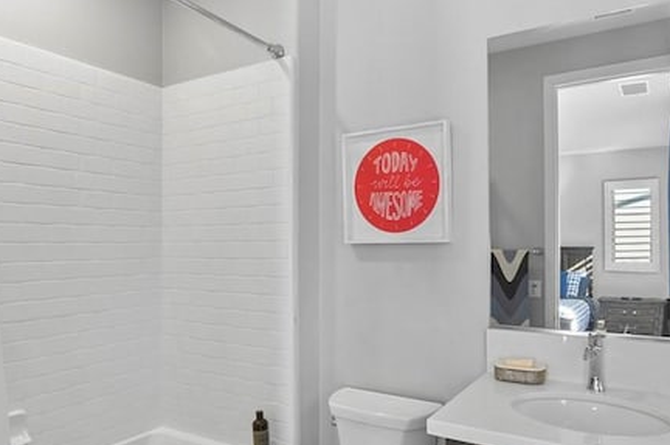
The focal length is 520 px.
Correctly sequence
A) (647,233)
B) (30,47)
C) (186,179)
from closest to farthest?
(647,233) → (30,47) → (186,179)

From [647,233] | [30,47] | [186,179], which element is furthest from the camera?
[186,179]

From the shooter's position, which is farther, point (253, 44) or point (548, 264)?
point (253, 44)

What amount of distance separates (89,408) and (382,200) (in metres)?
1.51

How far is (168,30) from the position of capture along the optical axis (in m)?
2.62

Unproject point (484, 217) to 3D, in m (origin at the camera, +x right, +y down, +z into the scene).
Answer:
(0.54, -0.01, 1.85)

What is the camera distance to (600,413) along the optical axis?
1.50 m

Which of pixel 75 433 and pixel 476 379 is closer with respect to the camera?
pixel 476 379

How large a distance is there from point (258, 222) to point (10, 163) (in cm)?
93

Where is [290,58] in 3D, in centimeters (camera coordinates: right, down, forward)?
(-17, -65, 212)

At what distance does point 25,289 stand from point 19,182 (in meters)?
0.40

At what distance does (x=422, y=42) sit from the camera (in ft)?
6.57

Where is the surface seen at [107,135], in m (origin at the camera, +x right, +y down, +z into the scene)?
(-0.99, -0.37, 2.37)

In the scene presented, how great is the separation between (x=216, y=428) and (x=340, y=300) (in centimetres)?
83

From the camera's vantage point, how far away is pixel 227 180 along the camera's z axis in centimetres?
236

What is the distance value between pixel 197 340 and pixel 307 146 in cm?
103

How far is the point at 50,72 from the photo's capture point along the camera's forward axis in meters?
2.17

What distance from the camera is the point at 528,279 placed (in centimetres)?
178

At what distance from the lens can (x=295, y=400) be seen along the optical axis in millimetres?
2057

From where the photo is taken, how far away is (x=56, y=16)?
7.28 feet

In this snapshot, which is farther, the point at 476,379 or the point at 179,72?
the point at 179,72

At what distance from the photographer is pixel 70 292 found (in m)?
2.19

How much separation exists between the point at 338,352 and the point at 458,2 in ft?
4.72
